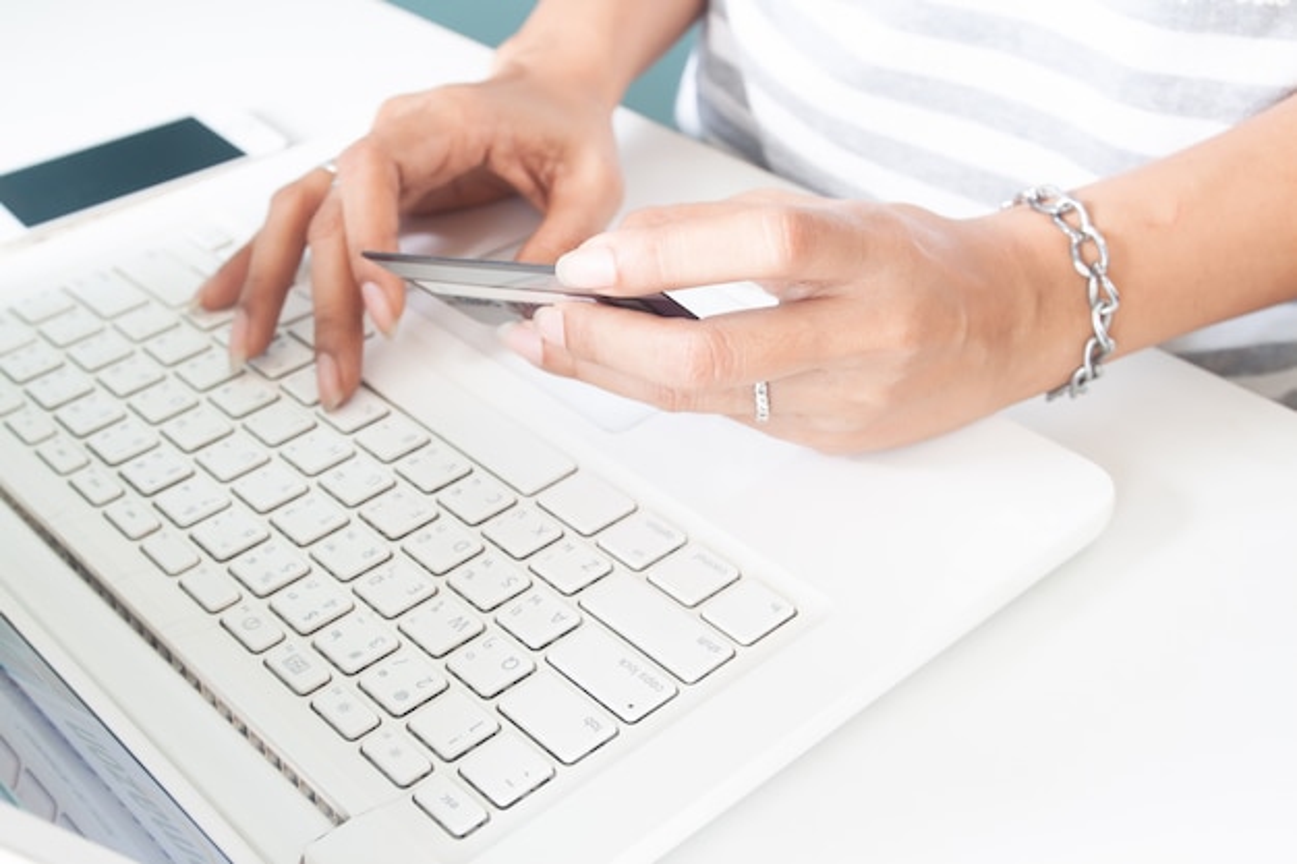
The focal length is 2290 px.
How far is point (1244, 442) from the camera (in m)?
0.634
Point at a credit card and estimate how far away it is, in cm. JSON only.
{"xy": [506, 284], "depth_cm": 56.4}
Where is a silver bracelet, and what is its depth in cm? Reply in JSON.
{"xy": [1088, 274], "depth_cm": 62.8}
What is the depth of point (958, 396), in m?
0.607
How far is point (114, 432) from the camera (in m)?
0.626
